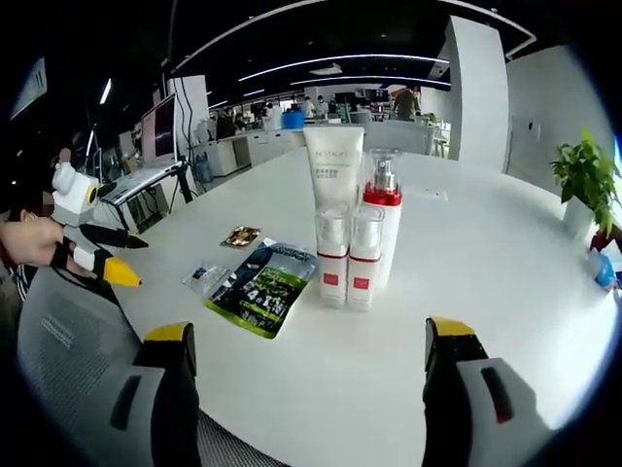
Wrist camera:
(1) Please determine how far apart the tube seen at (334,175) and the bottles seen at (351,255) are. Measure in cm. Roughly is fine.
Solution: 8 cm
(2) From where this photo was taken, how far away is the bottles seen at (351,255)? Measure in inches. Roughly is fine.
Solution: 7 in
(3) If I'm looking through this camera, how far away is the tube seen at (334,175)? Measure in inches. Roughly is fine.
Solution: 8 in
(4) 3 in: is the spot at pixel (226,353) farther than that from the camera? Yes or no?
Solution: yes
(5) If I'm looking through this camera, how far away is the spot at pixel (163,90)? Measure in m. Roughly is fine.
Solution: 0.47 m
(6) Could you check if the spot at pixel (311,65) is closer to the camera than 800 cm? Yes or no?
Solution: yes
